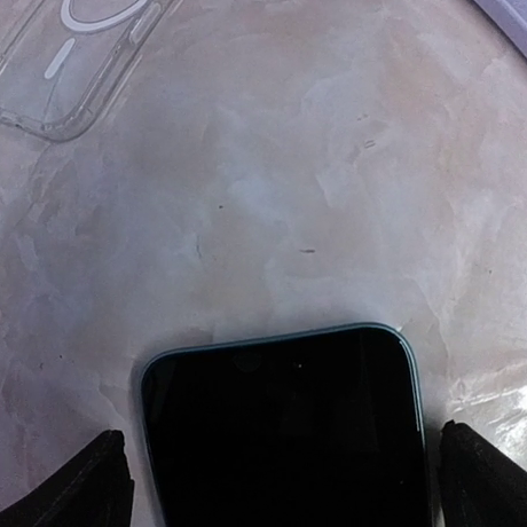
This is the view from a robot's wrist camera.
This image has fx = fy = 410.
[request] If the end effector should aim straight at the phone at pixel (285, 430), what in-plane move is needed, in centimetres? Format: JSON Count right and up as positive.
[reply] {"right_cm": 0.1, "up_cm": 0.5}
